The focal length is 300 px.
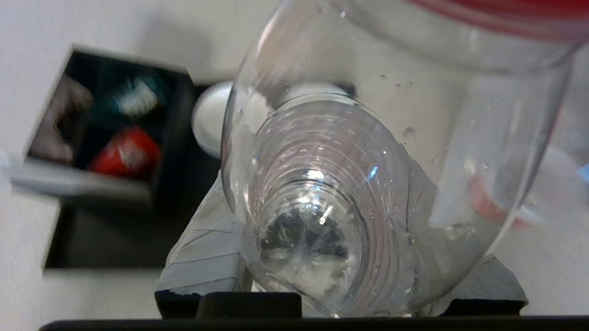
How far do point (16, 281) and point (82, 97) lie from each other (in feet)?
0.670

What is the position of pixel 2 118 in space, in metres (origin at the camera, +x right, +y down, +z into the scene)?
(-0.374, -0.061, 0.371)

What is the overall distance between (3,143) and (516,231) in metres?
0.620

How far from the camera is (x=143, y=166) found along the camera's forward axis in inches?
12.34

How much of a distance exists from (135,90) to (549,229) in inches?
19.34

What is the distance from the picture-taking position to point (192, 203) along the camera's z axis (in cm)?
33.7

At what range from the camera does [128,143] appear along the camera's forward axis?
0.998 feet

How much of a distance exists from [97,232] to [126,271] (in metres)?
0.056

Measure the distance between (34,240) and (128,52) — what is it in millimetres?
268

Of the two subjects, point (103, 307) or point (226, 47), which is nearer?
point (103, 307)

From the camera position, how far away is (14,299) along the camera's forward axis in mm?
297

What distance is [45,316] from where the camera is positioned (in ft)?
0.964

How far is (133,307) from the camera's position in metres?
0.299

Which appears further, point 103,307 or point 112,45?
point 112,45

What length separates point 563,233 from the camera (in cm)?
32.5

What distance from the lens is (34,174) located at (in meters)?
0.246

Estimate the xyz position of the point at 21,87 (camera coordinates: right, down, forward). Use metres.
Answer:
(-0.368, -0.106, 0.389)

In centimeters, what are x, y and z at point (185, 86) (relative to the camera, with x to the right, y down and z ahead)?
(-12.7, -9.2, 33.8)

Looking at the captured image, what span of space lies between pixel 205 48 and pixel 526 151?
0.444 m

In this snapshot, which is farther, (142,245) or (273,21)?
(273,21)

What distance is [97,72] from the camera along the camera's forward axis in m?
0.313
